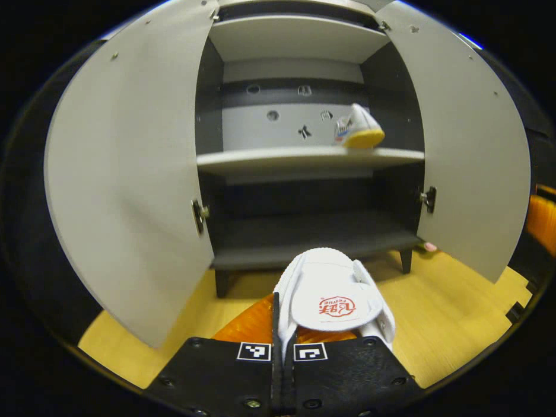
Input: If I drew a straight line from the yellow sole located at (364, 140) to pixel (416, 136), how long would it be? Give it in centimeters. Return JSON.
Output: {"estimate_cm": 19.1}
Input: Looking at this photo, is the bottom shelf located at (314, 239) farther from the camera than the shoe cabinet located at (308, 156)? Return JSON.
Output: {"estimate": true}
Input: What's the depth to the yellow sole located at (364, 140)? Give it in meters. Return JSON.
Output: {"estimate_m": 0.244}
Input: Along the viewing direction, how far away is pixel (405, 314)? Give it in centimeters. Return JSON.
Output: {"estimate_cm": 23.8}
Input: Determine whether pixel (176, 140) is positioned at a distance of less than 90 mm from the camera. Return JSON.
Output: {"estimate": false}
